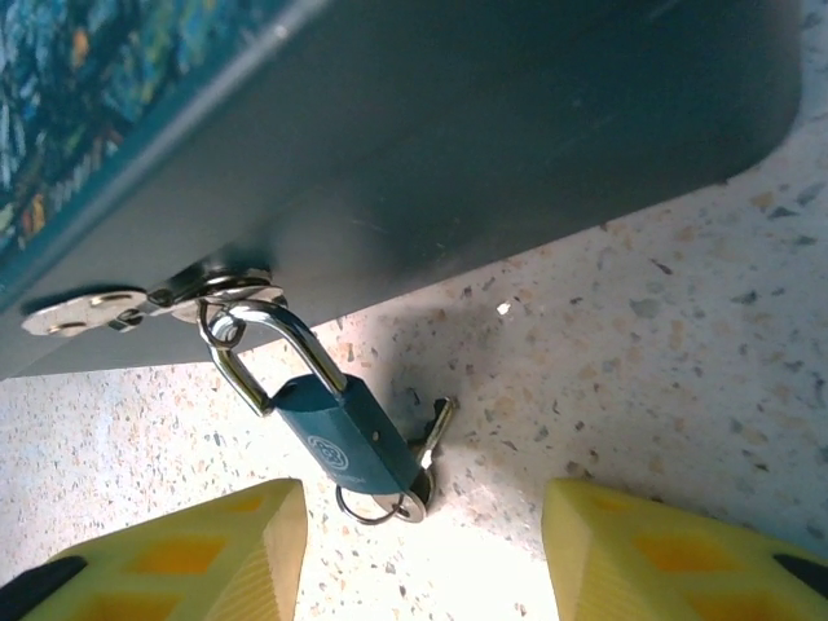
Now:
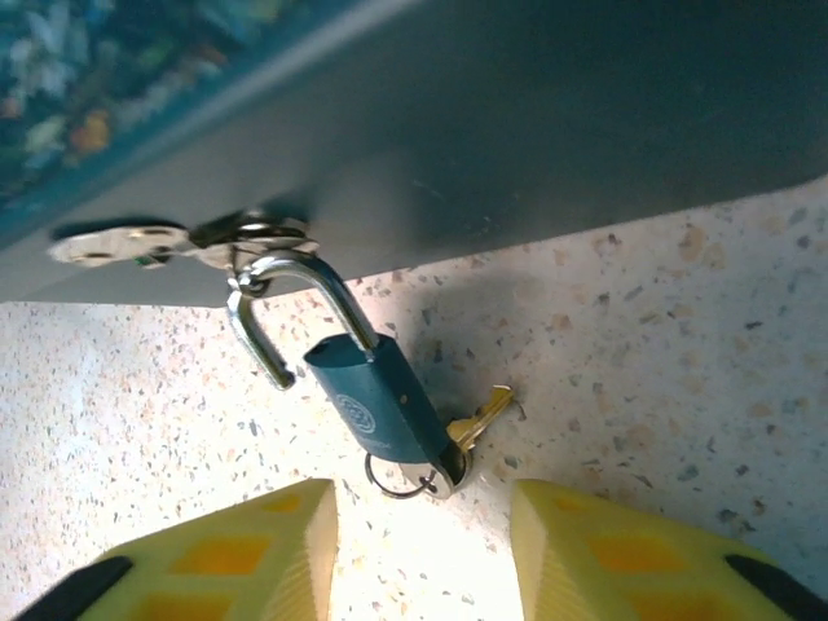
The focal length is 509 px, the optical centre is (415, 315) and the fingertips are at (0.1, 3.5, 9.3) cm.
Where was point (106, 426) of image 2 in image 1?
[102, 453]
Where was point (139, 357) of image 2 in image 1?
[124, 387]
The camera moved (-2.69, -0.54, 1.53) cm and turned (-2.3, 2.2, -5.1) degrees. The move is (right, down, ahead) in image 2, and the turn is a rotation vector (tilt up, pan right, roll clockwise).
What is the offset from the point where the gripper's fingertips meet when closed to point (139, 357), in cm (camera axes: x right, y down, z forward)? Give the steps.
Match in image 1: (124, 387)
Lens distortion: small
Corrected for the turn = (124, 387) rotated by (2.3, -2.2, 5.1) degrees = (94, 340)
Disparity in x = 94 - 139 = -45 px
Pixels from centre = 94 - 415 = -321 px
Depth = (focal length * move right - pixels from centre * move ahead) / disparity = (509 * (-2.69) - (-321) * 1.53) / (-45) = (-1369.21 - (-491.13)) / (-45) = -878.08 / (-45) = 19.5 cm
Right of the camera = (x - centre x) * depth / focal length = (139 - 415) * 19.5 / 509 = -10.6 cm
Down from the camera = (y - centre y) * depth / focal length = (357 - 315) * 19.5 / 509 = 1.6 cm
Offset = (right, down, depth) - fingertips = (-10.6, 1.6, 19.5) - (0.1, 3.5, 9.3) = (-10.7, -1.9, 10.2) cm
Between the fingers? no
